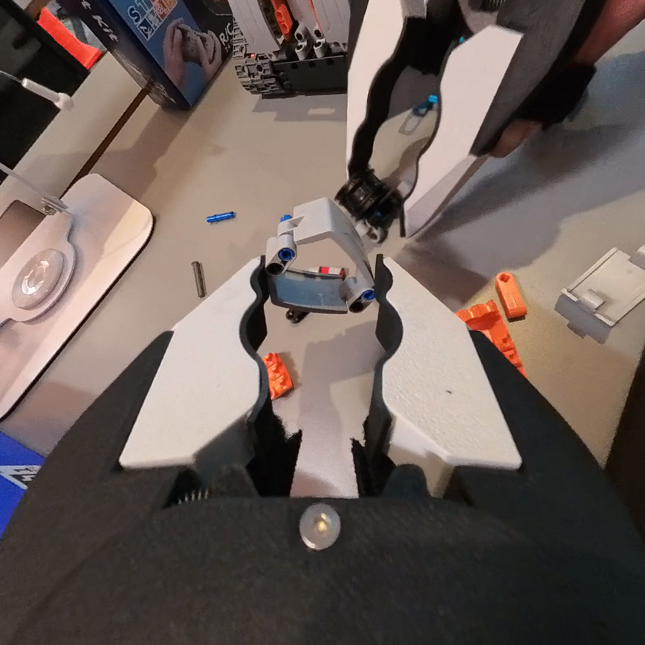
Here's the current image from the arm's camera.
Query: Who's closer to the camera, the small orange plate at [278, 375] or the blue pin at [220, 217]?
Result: The small orange plate.
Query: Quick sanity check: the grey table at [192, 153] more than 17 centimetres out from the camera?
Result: Yes.
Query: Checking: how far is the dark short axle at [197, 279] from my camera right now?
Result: 25.1 centimetres.
